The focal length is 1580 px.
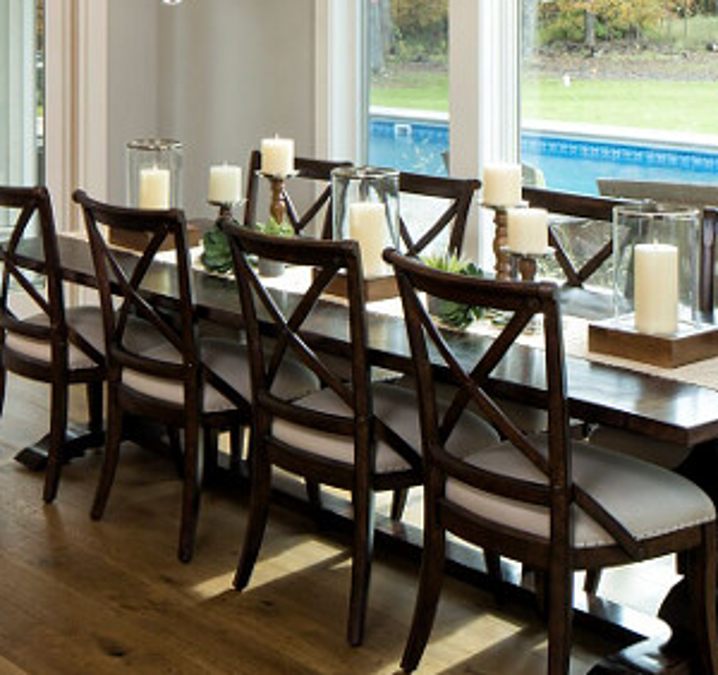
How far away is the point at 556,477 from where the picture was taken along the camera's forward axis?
3.15 m

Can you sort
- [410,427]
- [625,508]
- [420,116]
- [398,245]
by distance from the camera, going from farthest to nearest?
[420,116]
[398,245]
[410,427]
[625,508]

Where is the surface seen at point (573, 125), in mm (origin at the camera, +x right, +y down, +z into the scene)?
(775, -766, 5668)

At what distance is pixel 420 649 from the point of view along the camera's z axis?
3.53m

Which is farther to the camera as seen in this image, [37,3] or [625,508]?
[37,3]

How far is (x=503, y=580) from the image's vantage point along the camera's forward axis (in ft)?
12.8

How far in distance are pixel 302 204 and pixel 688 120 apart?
1.93 metres

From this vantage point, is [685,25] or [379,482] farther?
[685,25]

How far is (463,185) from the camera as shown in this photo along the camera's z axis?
4.91 meters

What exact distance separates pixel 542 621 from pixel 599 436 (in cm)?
46

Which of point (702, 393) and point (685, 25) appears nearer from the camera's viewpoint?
point (702, 393)

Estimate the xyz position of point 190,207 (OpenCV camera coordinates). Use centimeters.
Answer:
(-79, -61, 739)

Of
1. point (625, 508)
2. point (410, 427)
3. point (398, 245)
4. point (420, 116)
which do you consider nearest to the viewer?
point (625, 508)

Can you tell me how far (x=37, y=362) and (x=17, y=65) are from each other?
8.86 feet

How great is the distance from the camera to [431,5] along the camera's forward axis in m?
6.07

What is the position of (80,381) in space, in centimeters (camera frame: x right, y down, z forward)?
(-84, 13, 482)

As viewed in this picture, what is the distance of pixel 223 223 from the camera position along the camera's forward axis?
394 centimetres

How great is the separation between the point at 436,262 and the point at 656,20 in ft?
5.81

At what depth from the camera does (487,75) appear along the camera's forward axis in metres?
5.82

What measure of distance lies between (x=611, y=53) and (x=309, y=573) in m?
2.27

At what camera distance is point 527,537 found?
10.7 feet

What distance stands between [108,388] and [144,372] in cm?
23

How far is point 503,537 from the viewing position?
3305 millimetres
